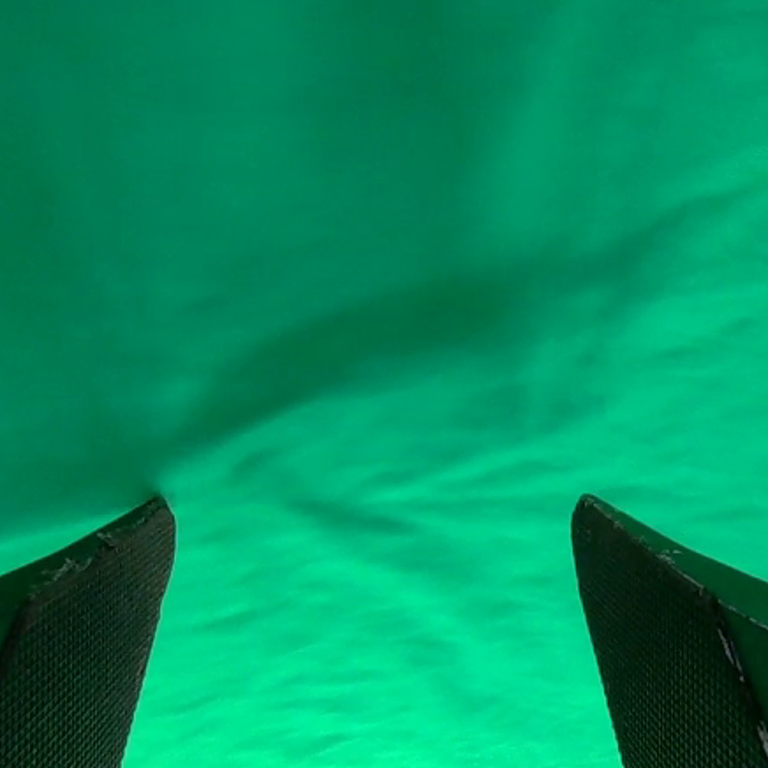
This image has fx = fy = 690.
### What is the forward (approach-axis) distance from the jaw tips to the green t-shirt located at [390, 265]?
About 1.0 inches.

